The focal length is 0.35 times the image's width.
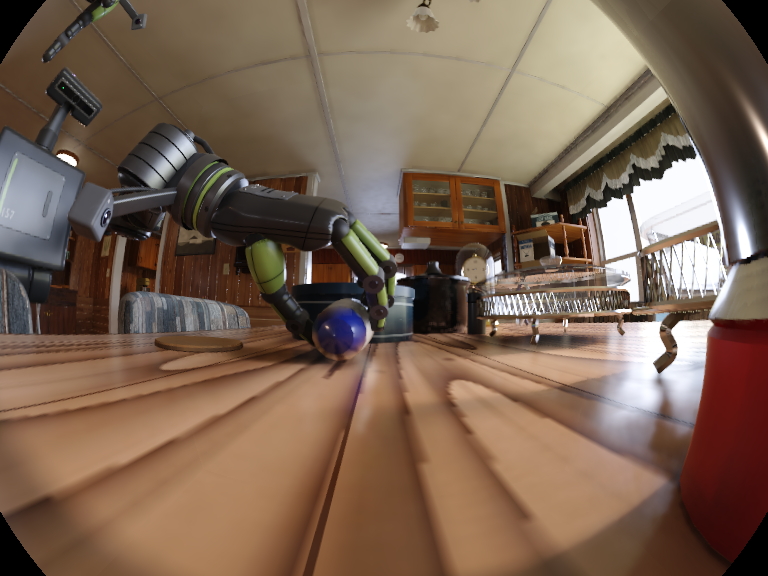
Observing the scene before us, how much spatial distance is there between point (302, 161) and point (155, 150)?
8.208 ft

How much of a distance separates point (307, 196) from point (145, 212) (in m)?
0.213

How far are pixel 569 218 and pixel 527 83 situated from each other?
1.774 m

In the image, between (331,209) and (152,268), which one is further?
(152,268)

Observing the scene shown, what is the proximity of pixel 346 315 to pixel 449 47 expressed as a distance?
65.14 inches

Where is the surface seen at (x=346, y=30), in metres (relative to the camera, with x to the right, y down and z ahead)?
(-0.198, -1.357, 0.936)

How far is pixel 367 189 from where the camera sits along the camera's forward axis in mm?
2951

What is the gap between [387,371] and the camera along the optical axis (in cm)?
15.6

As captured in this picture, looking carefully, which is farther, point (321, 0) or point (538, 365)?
point (321, 0)

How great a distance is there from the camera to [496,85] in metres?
1.279

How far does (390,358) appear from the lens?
0.207 meters

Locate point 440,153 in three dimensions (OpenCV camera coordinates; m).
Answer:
(0.511, -1.217, 2.178)

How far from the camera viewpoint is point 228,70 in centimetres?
106.8

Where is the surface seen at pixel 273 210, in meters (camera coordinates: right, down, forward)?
(-0.073, -0.051, 0.162)

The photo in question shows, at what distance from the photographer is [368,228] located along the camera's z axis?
4.364 m

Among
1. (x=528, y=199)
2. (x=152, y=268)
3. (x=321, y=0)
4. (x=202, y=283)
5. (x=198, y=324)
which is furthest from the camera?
(x=152, y=268)

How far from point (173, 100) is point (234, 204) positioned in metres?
2.148

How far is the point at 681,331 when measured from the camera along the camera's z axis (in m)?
0.188

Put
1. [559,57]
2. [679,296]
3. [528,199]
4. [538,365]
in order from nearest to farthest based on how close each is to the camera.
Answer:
[679,296] → [538,365] → [559,57] → [528,199]

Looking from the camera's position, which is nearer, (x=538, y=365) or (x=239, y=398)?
(x=239, y=398)

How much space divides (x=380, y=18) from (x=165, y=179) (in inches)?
57.94

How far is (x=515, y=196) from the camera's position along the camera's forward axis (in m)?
2.559

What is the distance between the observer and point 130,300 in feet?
0.963
